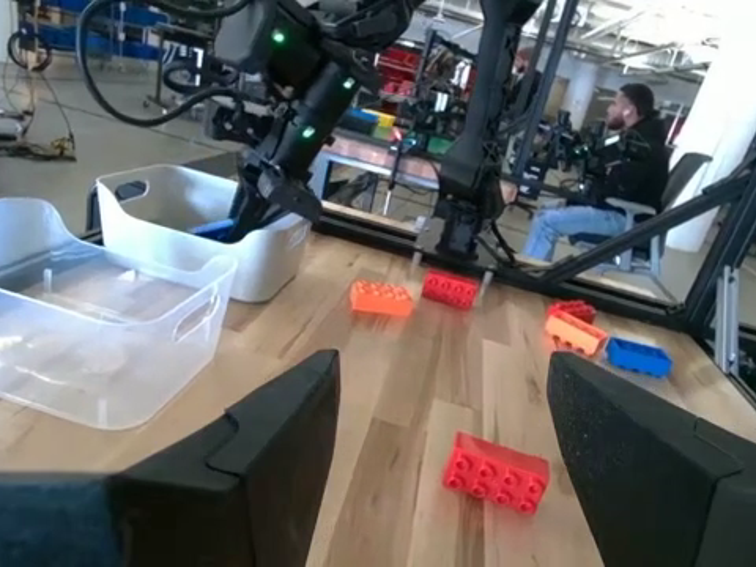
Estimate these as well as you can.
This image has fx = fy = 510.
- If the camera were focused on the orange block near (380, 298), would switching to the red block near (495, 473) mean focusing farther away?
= no
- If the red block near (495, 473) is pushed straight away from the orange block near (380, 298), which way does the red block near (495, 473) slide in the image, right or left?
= right
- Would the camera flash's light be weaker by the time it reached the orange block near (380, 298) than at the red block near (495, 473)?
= yes
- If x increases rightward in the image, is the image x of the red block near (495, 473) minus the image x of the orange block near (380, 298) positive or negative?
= positive
